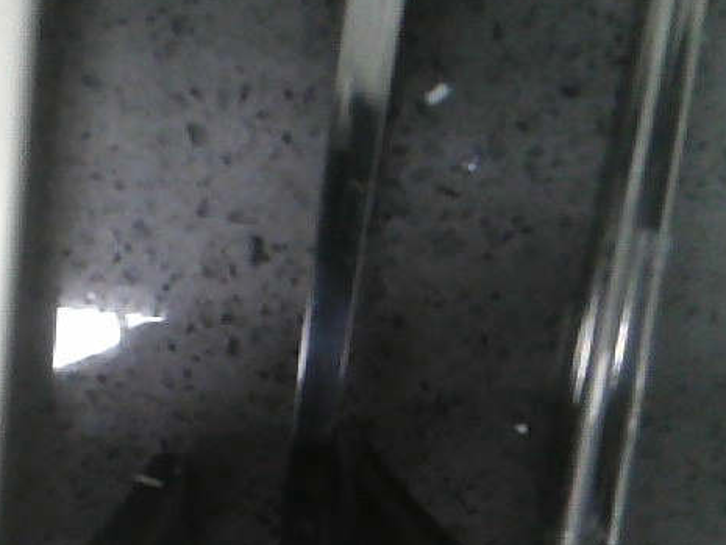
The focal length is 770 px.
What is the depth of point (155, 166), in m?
0.118
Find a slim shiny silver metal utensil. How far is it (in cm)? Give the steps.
Pixel: (601, 409)
Edges: (589, 282), (657, 294)
Size in the image = √((657 - 589)² + (294 - 282)²) = 69 px
Physical size ≈ 1.1 cm
Depth = focal length × physical size / size in the image = 770 × 1.1 / 69 = 12.3 cm
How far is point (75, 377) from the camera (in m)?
0.123
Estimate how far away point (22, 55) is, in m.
0.113
